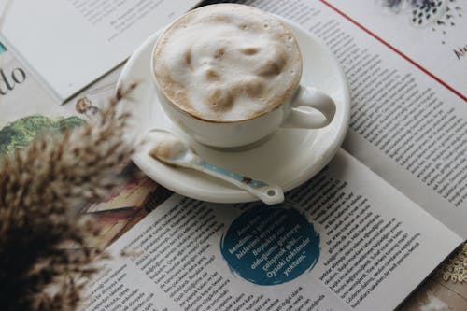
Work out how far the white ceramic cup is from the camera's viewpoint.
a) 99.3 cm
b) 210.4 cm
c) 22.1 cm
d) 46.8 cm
d) 46.8 cm
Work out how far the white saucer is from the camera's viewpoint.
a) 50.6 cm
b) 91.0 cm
a) 50.6 cm
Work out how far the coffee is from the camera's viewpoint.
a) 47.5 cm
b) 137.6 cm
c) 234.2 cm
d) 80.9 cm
a) 47.5 cm
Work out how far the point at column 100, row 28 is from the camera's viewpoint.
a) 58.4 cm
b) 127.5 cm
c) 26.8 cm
a) 58.4 cm
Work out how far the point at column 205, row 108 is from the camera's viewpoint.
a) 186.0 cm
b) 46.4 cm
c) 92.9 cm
b) 46.4 cm
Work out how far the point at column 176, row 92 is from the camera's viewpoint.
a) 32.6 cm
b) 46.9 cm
b) 46.9 cm
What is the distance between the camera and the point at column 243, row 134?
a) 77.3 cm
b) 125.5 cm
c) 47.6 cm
c) 47.6 cm
